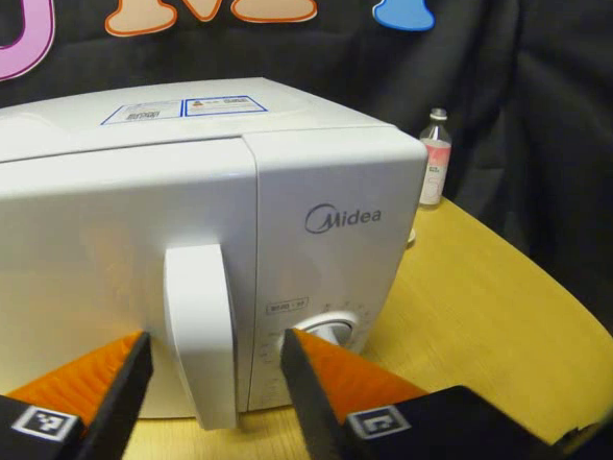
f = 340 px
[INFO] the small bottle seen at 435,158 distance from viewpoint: 52 cm
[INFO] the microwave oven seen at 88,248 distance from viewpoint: 10 cm
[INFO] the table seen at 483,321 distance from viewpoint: 34 cm
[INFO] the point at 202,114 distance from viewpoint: 14 cm
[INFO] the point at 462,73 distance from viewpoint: 60 cm
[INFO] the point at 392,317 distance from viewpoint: 34 cm
